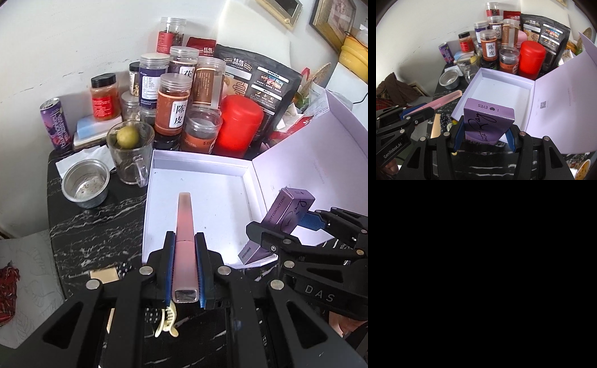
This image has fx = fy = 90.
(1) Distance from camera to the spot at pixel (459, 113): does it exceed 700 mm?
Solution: nope
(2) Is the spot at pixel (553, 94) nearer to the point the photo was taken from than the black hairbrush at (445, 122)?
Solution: yep
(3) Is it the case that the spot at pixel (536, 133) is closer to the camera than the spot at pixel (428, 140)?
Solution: nope
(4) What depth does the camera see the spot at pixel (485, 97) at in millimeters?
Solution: 325 mm
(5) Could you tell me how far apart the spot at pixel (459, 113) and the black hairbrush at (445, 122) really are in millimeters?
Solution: 64 mm
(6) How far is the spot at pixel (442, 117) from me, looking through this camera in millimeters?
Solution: 236 mm
